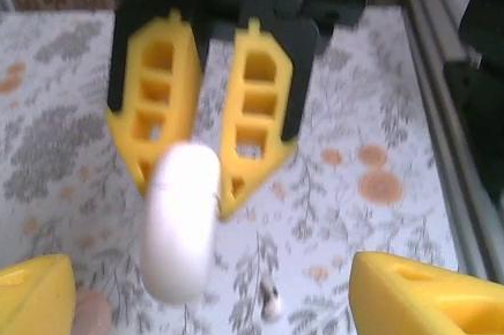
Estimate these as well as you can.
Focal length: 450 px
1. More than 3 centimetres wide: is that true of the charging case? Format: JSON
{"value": false}
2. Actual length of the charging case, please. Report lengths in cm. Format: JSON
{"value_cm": 4.6}
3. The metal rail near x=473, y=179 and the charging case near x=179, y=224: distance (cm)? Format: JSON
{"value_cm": 38.1}
